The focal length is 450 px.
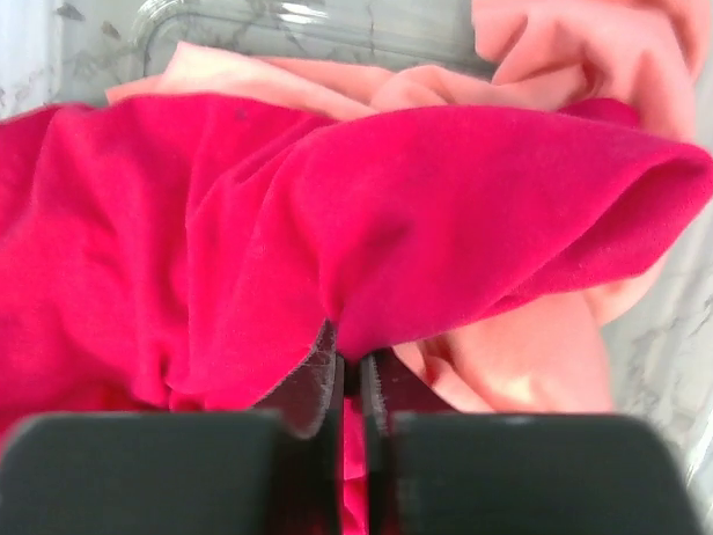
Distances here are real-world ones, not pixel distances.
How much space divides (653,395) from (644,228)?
0.491 ft

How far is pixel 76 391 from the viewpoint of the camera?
8.00 inches

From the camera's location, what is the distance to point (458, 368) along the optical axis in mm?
161

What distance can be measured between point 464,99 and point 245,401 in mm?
138

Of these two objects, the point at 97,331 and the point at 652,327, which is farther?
the point at 652,327

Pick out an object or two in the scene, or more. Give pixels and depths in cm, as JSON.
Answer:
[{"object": "red t-shirt", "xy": [339, 242], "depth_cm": 12.3}, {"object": "pink shirt", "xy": [513, 358], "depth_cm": 15.5}]

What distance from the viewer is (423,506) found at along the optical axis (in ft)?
0.10

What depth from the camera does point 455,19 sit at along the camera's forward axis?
191 millimetres

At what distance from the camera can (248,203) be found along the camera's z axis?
0.15m

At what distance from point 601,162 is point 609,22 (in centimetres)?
6.2

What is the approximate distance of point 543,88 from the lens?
15.8 centimetres

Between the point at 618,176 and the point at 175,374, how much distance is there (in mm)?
165

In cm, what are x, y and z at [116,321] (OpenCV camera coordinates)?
(-10.2, 2.3, 19.2)

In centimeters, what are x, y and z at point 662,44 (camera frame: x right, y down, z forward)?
(9.5, -6.9, 13.8)

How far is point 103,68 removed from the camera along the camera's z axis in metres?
0.21

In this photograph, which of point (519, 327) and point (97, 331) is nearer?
point (519, 327)

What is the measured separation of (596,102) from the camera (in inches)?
5.75

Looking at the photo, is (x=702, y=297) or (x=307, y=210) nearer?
(x=307, y=210)
